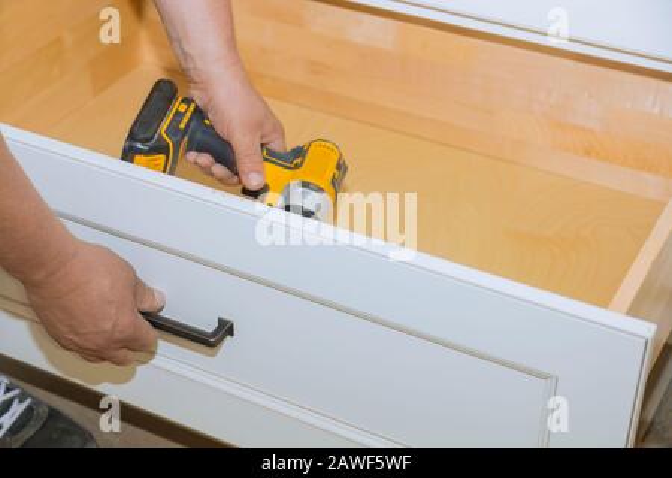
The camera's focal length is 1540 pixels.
Tell me how far into the scene the white drawer front at (342, 362) sits, measured from the camera. Roughly is fine.
=> 126 cm
I'd like the real length of the cordless drill at (196, 133), please. Roughly is fine.
=> 20 cm
Taking depth into account, what's the distance between the black drawer handle at (191, 330) and the white drawer front at (342, 362)? Roughly is fine.
=> 13 cm
